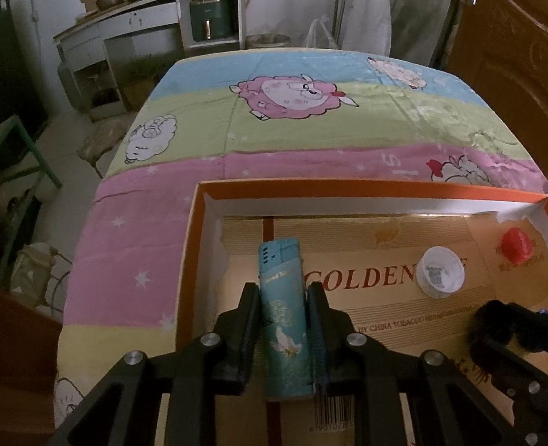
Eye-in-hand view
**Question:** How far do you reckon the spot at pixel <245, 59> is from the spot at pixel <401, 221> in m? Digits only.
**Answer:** 0.317

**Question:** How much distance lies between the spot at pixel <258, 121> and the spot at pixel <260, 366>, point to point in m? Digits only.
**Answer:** 0.197

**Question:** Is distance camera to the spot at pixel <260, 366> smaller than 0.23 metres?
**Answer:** yes

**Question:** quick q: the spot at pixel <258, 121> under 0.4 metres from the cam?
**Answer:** yes

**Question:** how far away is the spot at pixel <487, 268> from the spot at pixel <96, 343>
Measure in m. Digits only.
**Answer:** 0.257

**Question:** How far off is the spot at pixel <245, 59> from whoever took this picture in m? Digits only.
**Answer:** 0.319

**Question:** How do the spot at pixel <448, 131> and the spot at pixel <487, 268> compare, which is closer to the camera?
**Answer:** spot at pixel <487, 268>

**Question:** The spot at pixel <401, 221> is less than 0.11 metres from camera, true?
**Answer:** no

